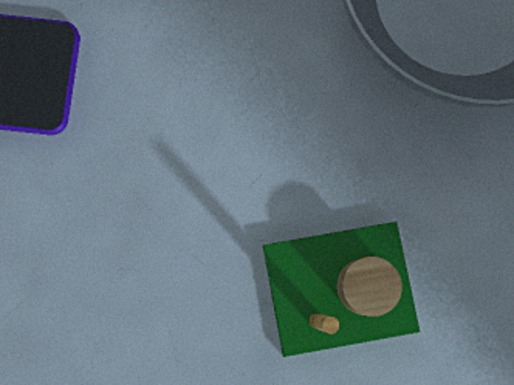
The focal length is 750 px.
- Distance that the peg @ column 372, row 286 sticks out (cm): 2.3
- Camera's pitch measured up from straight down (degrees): 8
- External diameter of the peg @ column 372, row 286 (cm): 3.3
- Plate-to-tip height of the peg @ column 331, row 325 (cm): 6.1
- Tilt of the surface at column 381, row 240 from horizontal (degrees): 0
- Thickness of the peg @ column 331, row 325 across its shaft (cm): 0.8
